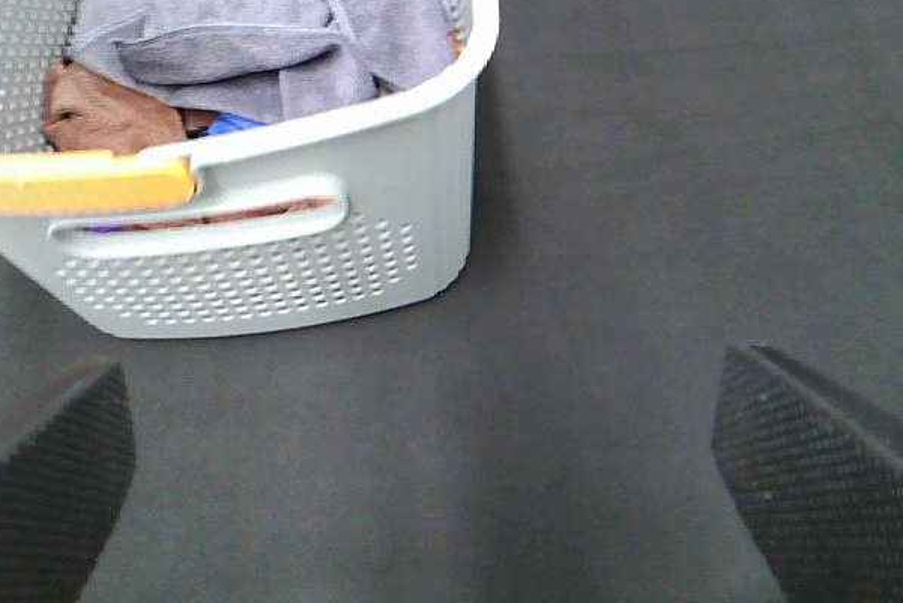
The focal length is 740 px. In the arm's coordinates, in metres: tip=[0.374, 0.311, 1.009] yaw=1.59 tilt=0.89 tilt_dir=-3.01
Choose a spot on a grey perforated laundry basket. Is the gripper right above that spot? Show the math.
Grey perforated laundry basket: at (304, 256)
Where the gripper would land: (479, 562)
Error right in the picture ≈ -0.075 m
Error up in the picture ≈ 0.121 m
Picture right, in the arm's axes = (cos(yaw), sin(yaw)) = (cos(1.59), sin(1.59)) = (-0.019, 1.000)
Picture up, in the arm's axes = (-sin(yaw), cos(yaw)) = (-1.000, -0.019)
Move = error right * picture right + error up * picture up = -0.075 * (-0.019, 1.000) + 0.121 * (-1.000, -0.019) = (-0.120, -0.077) m
Target = tip + move = (0.374, 0.311) + (-0.120, -0.077) = (0.254, 0.234) m
Distance to move = sqrt((-0.120)^2 + (-0.077)^2) = 0.143 m
Lined up (within 0.02 m)? 0.143 >= 0.02, so no
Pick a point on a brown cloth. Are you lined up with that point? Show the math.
Brown cloth: at (99, 116)
Where the gripper would land: (479, 562)
Error right in the picture ≈ -0.216 m
Error up in the picture ≈ 0.235 m
Picture right, in the arm's axes = (cos(yaw), sin(yaw)) = (cos(1.59), sin(1.59)) = (-0.019, 1.000)
Picture up, in the arm's axes = (-sin(yaw), cos(yaw)) = (-1.000, -0.019)
Move = error right * picture right + error up * picture up = -0.216 * (-0.019, 1.000) + 0.235 * (-1.000, -0.019) = (-0.231, -0.220) m
Target = tip + move = (0.374, 0.311) + (-0.231, -0.220) = (0.143, 0.091) m
Distance to move = sqrt((-0.231)^2 + (-0.220)^2) = 0.319 m
Lined up (within 0.02 m)? 0.319 >= 0.02, so no
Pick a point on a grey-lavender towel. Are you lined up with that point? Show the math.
Grey-lavender towel: at (266, 0)
Where the gripper would land: (479, 562)
Error right in the picture ≈ -0.128 m
Error up in the picture ≈ 0.332 m
Picture right, in the arm's axes = (cos(yaw), sin(yaw)) = (cos(1.59), sin(1.59)) = (-0.019, 1.000)
Picture up, in the arm's axes = (-sin(yaw), cos(yaw)) = (-1.000, -0.019)
Move = error right * picture right + error up * picture up = -0.128 * (-0.019, 1.000) + 0.332 * (-1.000, -0.019) = (-0.330, -0.134) m
Target = tip + move = (0.374, 0.311) + (-0.330, -0.134) = (0.044, 0.177) m
Distance to move = sqrt((-0.330)^2 + (-0.134)^2) = 0.356 m
Lined up (within 0.02 m)? 0.356 >= 0.02, so no
